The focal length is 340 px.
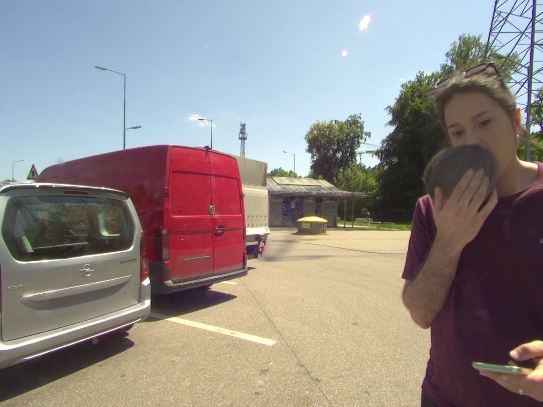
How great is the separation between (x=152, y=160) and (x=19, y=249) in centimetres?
253

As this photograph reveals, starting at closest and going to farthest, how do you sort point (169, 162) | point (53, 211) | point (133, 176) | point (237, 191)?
point (53, 211)
point (169, 162)
point (133, 176)
point (237, 191)

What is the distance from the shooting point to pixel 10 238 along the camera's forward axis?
277 centimetres

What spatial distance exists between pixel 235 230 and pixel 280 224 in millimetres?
23485

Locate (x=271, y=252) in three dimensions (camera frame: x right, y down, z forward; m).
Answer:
(-0.02, 1.85, 13.16)

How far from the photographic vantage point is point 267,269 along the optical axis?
9.05 metres

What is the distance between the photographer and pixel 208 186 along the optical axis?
548 cm

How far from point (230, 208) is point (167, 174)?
52.8 inches

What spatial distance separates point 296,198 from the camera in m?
29.8

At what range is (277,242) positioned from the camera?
17383 millimetres

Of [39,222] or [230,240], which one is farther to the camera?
[230,240]

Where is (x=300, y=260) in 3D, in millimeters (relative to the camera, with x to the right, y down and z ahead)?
(948, 1798, 11060)

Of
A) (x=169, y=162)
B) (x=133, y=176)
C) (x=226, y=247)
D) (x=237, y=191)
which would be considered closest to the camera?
(x=169, y=162)

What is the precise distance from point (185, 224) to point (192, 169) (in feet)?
2.72

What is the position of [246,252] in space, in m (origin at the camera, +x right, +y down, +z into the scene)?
(-0.47, 0.88, 6.22)

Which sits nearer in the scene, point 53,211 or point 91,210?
point 53,211

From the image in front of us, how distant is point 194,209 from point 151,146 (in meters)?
1.14

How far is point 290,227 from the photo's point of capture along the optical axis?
91.7ft

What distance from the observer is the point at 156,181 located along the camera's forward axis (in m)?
4.99

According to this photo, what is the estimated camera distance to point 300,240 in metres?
18.1

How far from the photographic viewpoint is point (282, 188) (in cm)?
2885

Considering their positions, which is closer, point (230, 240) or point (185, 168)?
point (185, 168)

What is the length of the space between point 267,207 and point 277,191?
18.1 metres
